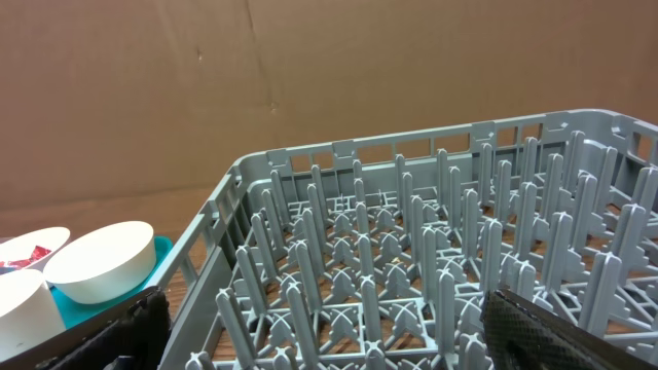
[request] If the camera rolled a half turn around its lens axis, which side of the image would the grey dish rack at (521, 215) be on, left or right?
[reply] left
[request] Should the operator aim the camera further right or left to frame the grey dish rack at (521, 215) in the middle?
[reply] right
